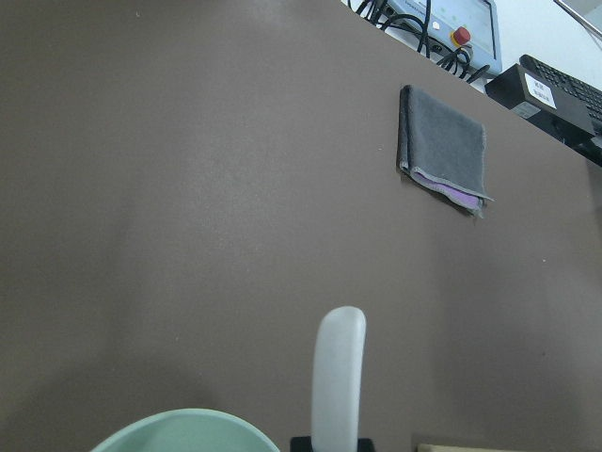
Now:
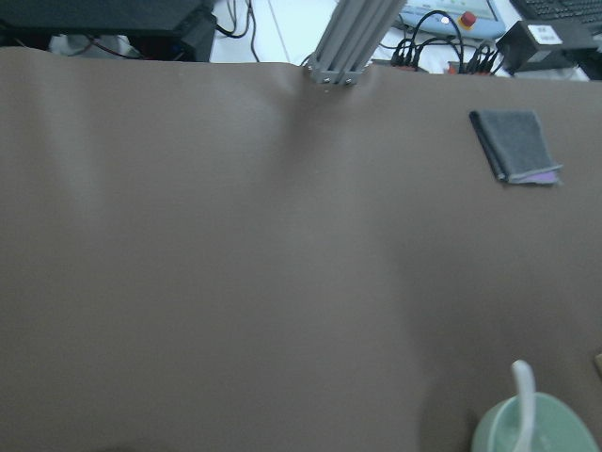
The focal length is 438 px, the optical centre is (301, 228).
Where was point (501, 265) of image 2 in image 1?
[347, 259]
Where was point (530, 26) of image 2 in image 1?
[527, 75]
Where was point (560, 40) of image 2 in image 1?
[554, 105]
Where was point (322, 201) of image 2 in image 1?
[117, 44]
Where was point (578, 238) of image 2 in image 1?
[476, 288]
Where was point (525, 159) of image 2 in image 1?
[446, 165]
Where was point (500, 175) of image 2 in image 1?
[403, 163]
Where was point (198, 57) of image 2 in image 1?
out of view
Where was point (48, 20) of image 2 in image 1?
out of view
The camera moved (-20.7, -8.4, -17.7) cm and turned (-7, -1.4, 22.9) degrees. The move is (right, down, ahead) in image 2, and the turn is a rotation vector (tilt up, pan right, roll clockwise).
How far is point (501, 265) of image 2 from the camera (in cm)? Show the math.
In image 1: (347, 259)
Lens distortion: small
Without the rotation = (347, 259) rotated by (7, 1.4, -22.9) degrees = (356, 184)
Parallax in x = 356 - 501 = -145 px
Pixels from centre = 356 - 301 = 55 px
Depth = (focal length * move right - pixels from centre * move ahead) / parallax = (438 * (-20.7) - 55 * (-17.7)) / (-145) = (-9066.6 - (-973.5)) / (-145) = -8093.1 / (-145) = 55.8 cm
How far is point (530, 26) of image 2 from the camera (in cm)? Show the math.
In image 1: (527, 75)
Lens distortion: small
Without the rotation = (527, 75) rotated by (7, 1.4, -22.9) degrees = (461, -75)
Parallax in y = -75 - 26 = -101 px
Pixels from centre = -75 - 228 = -303 px
Depth = (focal length * move down - pixels from centre * move ahead) / parallax = (438 * (-8.4) - (-303) * (-17.7)) / (-101) = (-3679.2 - 5363.1) / (-101) = -9042.3 / (-101) = 89.5 cm
